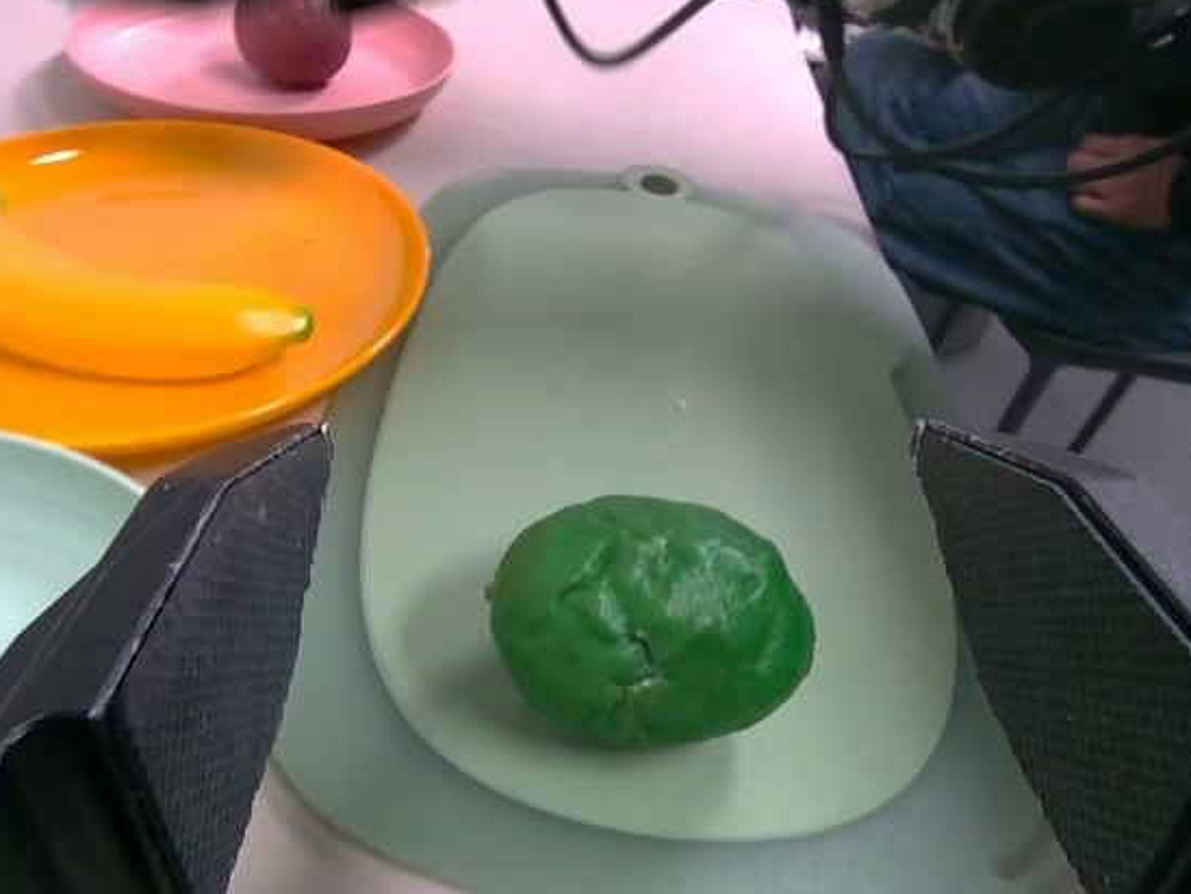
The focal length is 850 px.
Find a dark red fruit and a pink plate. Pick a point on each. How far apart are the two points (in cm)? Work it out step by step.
Dark red fruit: at (291, 31), depth ≈ 42.4 cm
Pink plate: at (181, 64), depth ≈ 45.1 cm
Difference in the image plane ≈ 6.8 cm
Depth difference = 45.1 − 42.4 = 2.7 cm
Straight-line distance = √(difference in the image plane² + depth difference²) = √(6.8² + 2.7²) = 7.3 cm
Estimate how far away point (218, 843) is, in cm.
6.9
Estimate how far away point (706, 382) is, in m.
0.294
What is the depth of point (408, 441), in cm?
25.1
